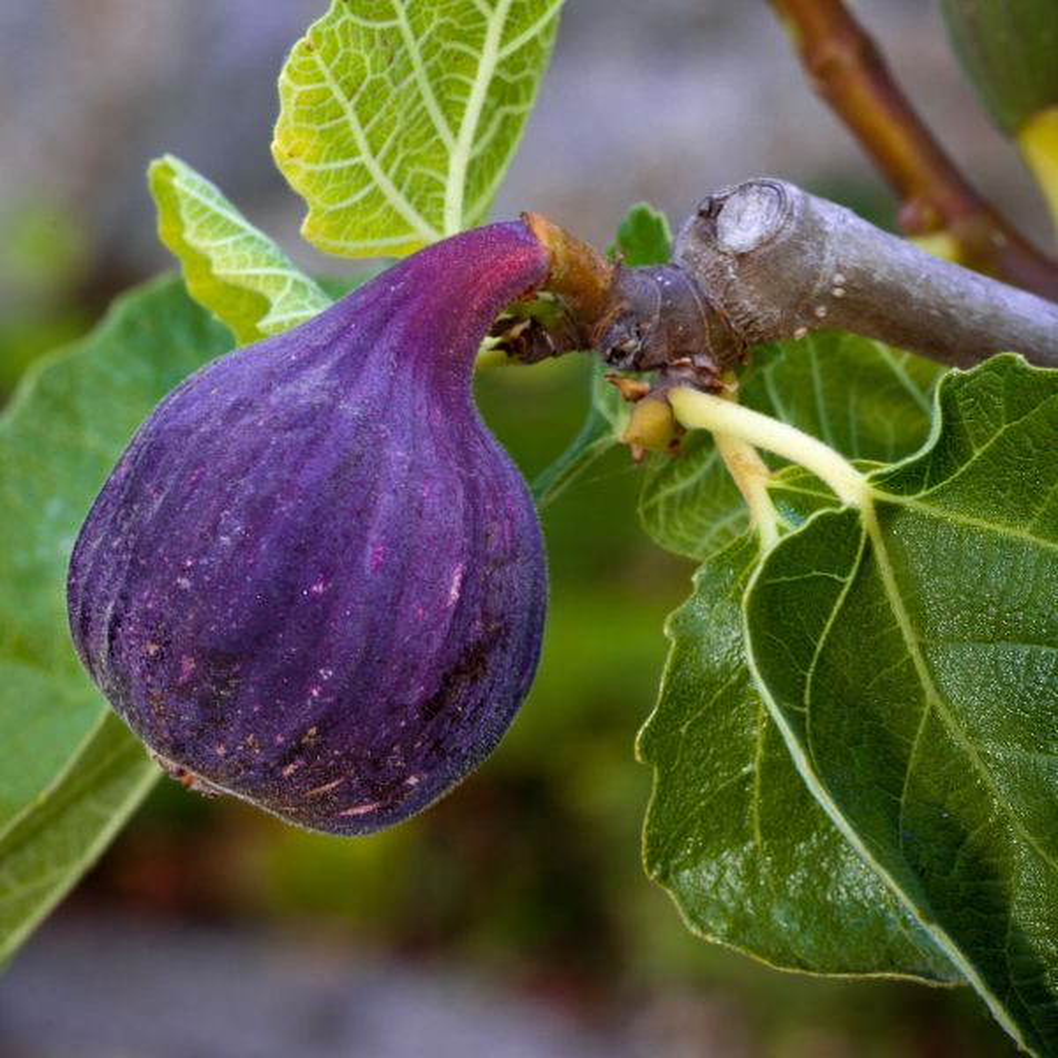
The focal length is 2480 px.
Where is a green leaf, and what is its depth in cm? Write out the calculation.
Location: (755, 812)
Opposite edges: (670, 621), (829, 970)
Size in the image = sqrt((829 - 670)^2 + (970 - 621)^2) = 384 px
Physical size: about 3.9 cm
Depth = focal length * physical size / size in the image = 2480 * 3.9 / 384 = 25.2 cm
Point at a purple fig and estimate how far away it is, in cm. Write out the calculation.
Location: (328, 556)
Opposite edges: (233, 789), (450, 238)
Size in the image = sqrt((450 - 233)^2 + (789 - 238)^2) = 592 px
Physical size: about 5.4 cm
Depth = focal length * physical size / size in the image = 2480 * 5.4 / 592 = 22.6 cm
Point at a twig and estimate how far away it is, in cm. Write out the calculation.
Location: (847, 279)
Opposite edges: (681, 233), (1055, 339)
Size in the image = sqrt((1055 - 681)^2 + (339 - 233)^2) = 389 px
Physical size: about 3.9 cm
Depth = focal length * physical size / size in the image = 2480 * 3.9 / 389 = 24.9 cm
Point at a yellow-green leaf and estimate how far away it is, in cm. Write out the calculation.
Location: (230, 256)
Opposite edges: (150, 166), (291, 325)
Size in the image = sqrt((291 - 150)^2 + (325 - 166)^2) = 213 px
Physical size: about 2.4 cm
Depth = focal length * physical size / size in the image = 2480 * 2.4 / 213 = 27.9 cm
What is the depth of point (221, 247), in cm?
27.4
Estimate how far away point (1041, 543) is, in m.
0.234
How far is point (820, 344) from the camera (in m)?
0.296
